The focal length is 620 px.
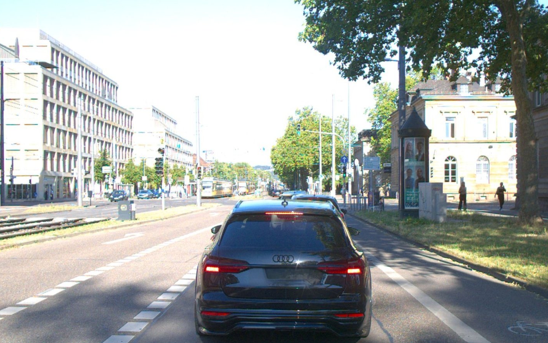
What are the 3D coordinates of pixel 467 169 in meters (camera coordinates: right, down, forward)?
(20.11, -0.16, 64.23)

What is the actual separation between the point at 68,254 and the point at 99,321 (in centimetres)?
776

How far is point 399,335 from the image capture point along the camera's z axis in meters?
6.84

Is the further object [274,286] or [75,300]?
[75,300]

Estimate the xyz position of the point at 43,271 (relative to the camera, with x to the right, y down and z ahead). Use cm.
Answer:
(-421, 175, 1153)

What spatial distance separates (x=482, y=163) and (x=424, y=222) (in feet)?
139

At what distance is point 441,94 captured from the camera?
211 feet

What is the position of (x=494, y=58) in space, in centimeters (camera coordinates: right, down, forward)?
(834, -408, 2349)

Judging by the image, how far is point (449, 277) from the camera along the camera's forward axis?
37.5 ft

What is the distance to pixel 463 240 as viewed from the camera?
17395mm

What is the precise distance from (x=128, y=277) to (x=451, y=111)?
57.7 meters

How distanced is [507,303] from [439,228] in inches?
526

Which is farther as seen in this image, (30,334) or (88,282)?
(88,282)

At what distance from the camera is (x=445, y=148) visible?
64330 millimetres

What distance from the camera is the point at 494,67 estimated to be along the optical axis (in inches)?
912

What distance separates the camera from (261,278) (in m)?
5.59

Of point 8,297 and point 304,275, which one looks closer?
point 304,275

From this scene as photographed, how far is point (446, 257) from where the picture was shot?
1519 centimetres

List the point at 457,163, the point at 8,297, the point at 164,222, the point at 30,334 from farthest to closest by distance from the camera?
1. the point at 457,163
2. the point at 164,222
3. the point at 8,297
4. the point at 30,334

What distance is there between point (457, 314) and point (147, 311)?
13.1 ft

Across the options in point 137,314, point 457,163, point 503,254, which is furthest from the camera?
point 457,163

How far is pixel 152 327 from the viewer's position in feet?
23.5

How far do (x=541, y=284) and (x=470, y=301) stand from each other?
5.76 feet
